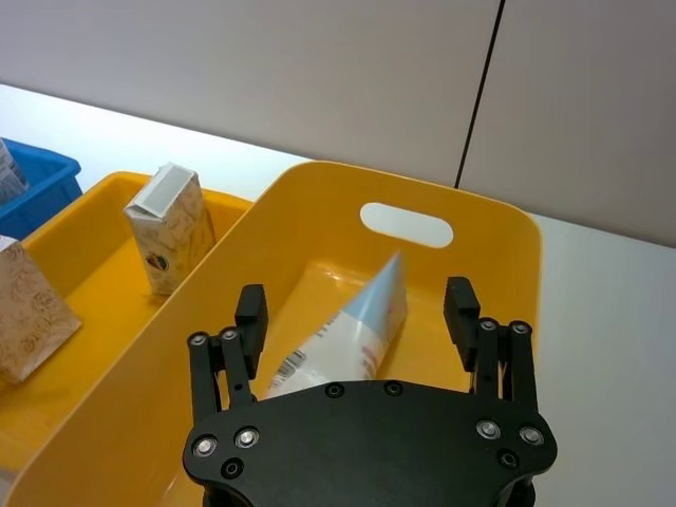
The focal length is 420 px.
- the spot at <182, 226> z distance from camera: 341 millimeters.
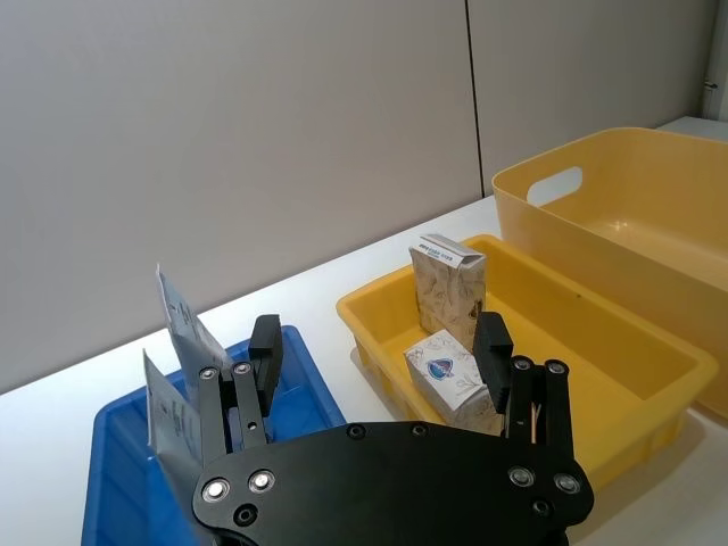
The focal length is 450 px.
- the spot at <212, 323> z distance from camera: 534 millimeters.
